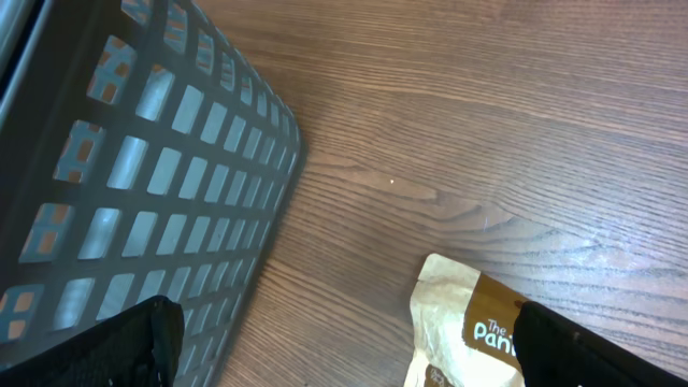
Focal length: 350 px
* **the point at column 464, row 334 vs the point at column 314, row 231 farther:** point at column 314, row 231
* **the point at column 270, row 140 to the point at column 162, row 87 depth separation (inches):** 4.3
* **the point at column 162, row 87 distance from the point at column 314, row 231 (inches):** 8.6
